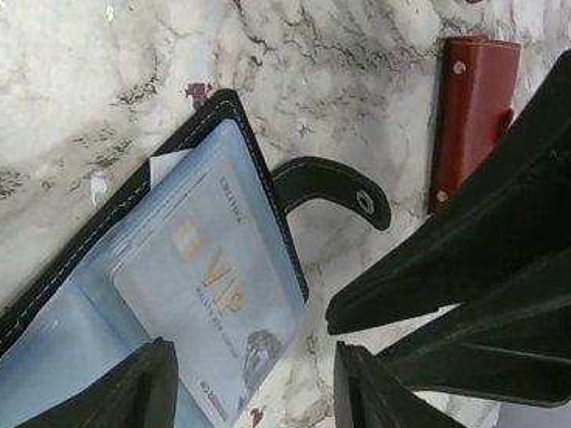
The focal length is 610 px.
[request] Checking: how far is the surface at (238, 113) from my camera right now (m)? Reply in plain English.
[reply] 0.204 m from the camera.
[request] Looking at this photo, what's the depth of the surface at (314, 272) (m)? Reply in plain English.
[reply] The camera is 0.273 m from the surface at (314, 272).
[request] depth from camera for the surface at (328, 123)
Measure in m. Reply in plain English.
[reply] It's about 0.261 m away.
[request] Which has the larger depth value, the surface at (241, 241) or the surface at (301, 31)? Reply in plain English.
[reply] The surface at (301, 31) lies farther out.
[request] Between the surface at (314, 272) and the surface at (328, 123), what's the distance (m)? Reply in plain English.
[reply] Somewhere around 0.065 m.
[request] What's the depth to the surface at (294, 168) (m)? Reply in plain English.
[reply] Somewhere near 0.236 m.
[request] Say how far the surface at (20, 31) is from the surface at (238, 113). Measure in m. Reply in plain English.
[reply] Straight line: 0.077 m.
[request] How far apart are the surface at (241, 241) and the surface at (301, 31) in real space, point to point (m)? Reply in plain English.
[reply] About 0.086 m.
